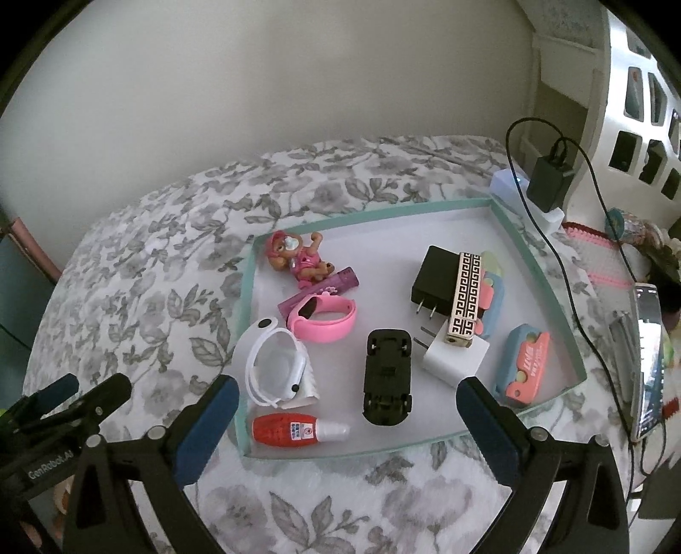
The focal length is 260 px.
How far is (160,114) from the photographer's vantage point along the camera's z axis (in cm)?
38.6

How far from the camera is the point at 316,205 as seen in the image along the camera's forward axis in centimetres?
34.0

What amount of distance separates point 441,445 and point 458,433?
0.053 feet

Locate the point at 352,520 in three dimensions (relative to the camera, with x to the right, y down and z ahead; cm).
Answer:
(0.6, 16.8, 14.8)

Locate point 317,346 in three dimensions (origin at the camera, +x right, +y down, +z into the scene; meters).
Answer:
(-0.025, 0.041, 0.231)

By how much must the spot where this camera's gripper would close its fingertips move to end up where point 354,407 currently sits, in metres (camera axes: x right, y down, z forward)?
(0.006, 0.049, 0.069)

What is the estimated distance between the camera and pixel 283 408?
0.202 metres

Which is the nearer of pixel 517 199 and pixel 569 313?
pixel 569 313

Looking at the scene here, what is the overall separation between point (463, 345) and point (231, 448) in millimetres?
214

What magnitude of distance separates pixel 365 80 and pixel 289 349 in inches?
20.23

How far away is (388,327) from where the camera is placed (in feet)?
0.755

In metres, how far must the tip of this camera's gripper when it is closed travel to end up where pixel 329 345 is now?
0.101

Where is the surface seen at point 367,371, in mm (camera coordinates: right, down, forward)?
(16, 53, 189)

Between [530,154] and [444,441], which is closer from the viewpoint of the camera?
[444,441]

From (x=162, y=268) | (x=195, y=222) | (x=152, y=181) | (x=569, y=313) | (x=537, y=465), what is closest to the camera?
(x=537, y=465)

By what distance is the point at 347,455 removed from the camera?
0.171 metres

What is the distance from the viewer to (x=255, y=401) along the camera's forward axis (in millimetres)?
157

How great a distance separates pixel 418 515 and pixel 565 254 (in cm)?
33.2

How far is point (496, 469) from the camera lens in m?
0.065

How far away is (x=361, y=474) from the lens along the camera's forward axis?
0.169 metres

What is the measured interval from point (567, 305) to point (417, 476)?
0.230 metres

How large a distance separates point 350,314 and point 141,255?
0.407m

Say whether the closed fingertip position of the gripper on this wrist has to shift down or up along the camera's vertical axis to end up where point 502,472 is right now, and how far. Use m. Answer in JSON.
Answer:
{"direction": "down", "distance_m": 0.020}

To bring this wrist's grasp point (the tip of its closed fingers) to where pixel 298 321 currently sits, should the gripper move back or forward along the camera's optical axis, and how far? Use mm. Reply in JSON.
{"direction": "forward", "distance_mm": 67}

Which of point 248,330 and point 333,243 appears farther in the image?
point 333,243

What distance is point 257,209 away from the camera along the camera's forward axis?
14.03 inches

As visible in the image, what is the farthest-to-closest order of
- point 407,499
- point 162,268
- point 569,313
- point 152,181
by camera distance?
point 152,181 → point 162,268 → point 569,313 → point 407,499
